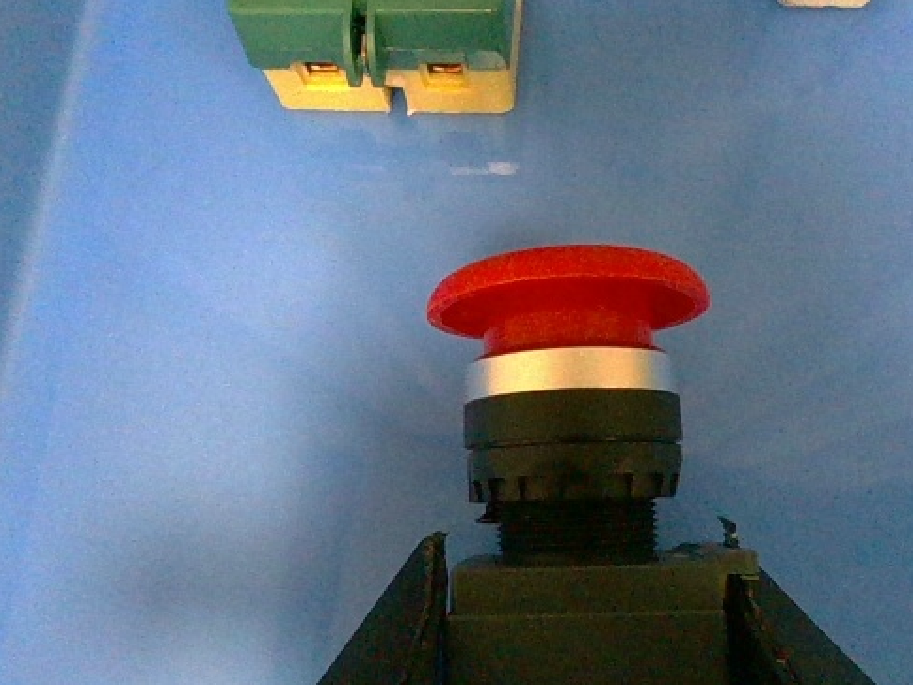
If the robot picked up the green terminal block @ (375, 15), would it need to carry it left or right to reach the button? Right
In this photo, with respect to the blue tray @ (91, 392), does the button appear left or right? Right
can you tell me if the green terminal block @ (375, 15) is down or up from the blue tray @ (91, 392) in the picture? Up
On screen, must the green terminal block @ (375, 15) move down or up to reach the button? Down
